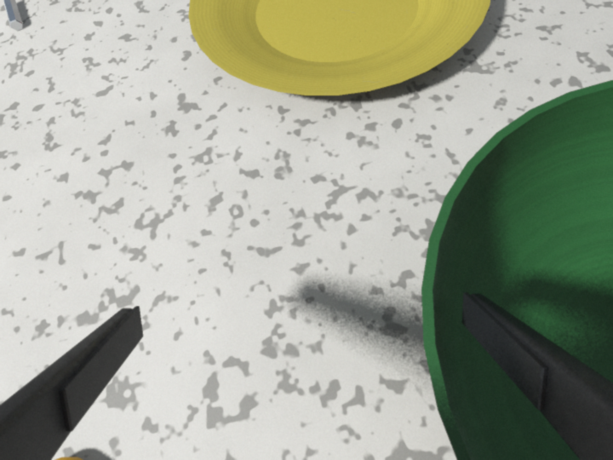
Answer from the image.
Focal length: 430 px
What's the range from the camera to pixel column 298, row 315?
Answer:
6.9 inches
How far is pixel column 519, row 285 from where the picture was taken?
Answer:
6.4 inches
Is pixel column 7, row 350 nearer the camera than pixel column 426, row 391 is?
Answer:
No
